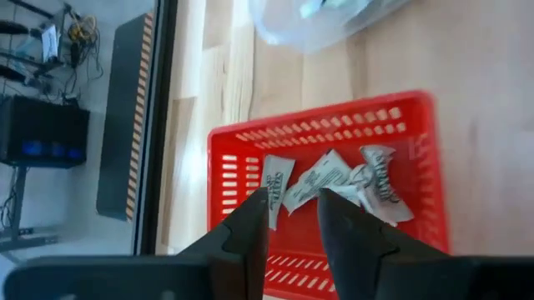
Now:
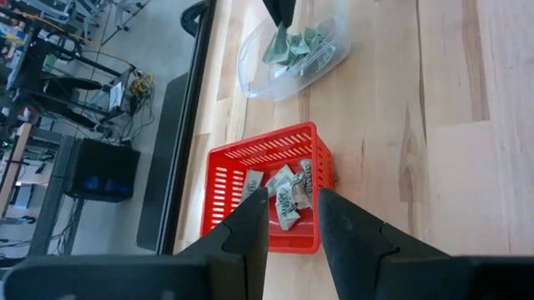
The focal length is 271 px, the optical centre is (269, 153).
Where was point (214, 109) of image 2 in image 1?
[200, 63]
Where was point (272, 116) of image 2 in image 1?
[300, 75]
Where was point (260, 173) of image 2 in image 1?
[288, 162]
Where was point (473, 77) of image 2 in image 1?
out of view
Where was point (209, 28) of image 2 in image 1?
out of view
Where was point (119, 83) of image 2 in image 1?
[53, 27]
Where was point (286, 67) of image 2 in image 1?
[321, 0]
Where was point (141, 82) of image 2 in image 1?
[81, 26]
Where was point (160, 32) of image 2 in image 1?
out of view
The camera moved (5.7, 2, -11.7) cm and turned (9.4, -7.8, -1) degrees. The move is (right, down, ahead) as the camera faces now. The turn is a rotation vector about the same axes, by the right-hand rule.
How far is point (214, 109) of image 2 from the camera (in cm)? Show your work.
In image 1: (200, 63)
Lens distortion: small
Corrected for the turn = (200, 63) rotated by (-9.4, 7.8, 1) degrees = (241, 111)
Disparity in x = 241 - 214 = 27 px
Pixels from centre = 241 - 269 = -28 px
Depth = (focal length · move right - pixels from centre · move ahead) / disparity = (271 · 5.7 - (-28) · (-11.7)) / 27 = (1544.7 - 327.6) / 27 = 1217.1 / 27 = 45.1 cm
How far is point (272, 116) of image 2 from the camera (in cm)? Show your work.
In image 1: (300, 75)
Lens distortion: small
Corrected for the turn = (300, 75) rotated by (-9.4, 7.8, 1) degrees = (338, 121)
Disparity in x = 338 - 272 = 66 px
Pixels from centre = 338 - 269 = 69 px
Depth = (focal length · move right - pixels from centre · move ahead) / disparity = (271 · 5.7 - 69 · (-11.7)) / 66 = (1544.7 - (-807.3)) / 66 = 2352 / 66 = 35.6 cm
